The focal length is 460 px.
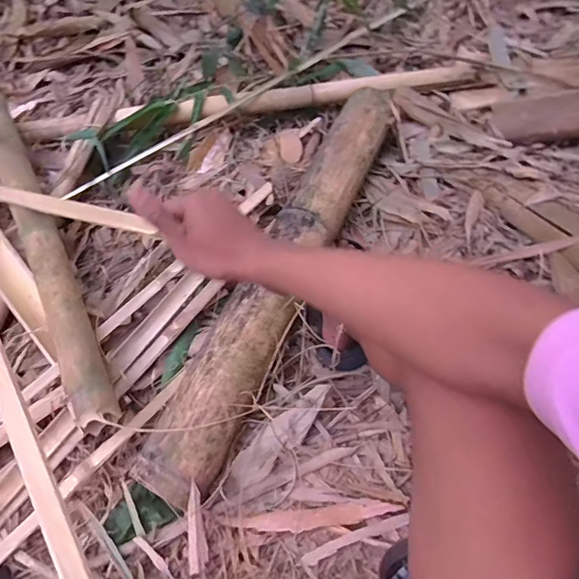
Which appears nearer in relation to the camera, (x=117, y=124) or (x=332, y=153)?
(x=332, y=153)

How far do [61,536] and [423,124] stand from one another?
93.9cm

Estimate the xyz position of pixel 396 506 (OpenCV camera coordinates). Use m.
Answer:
(0.141, 0.289, 0.623)

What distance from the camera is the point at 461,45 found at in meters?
1.16

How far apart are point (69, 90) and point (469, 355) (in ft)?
3.93

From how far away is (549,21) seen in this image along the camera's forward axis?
1.15 meters

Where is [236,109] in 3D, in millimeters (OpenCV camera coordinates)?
(-119, -404, 1030)

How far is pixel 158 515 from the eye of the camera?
0.68m

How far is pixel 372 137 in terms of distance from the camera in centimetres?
91.7

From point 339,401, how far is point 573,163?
0.60 m

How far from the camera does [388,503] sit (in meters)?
0.63

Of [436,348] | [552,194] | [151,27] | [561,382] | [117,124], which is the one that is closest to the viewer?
[561,382]

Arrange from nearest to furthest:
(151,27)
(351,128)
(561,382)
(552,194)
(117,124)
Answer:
(561,382) < (552,194) < (351,128) < (117,124) < (151,27)

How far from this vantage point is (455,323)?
1.055 ft

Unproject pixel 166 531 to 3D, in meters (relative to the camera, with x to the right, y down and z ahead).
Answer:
(-0.181, 0.354, 0.674)

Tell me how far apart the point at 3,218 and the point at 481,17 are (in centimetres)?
125.0

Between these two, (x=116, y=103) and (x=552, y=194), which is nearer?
(x=552, y=194)

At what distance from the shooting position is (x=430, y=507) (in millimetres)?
417

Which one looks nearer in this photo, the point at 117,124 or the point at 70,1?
the point at 117,124

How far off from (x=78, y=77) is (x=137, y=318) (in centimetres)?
74.7

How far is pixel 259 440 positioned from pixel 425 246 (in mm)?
454

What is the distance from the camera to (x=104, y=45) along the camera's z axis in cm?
125.8

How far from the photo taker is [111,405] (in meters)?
0.69
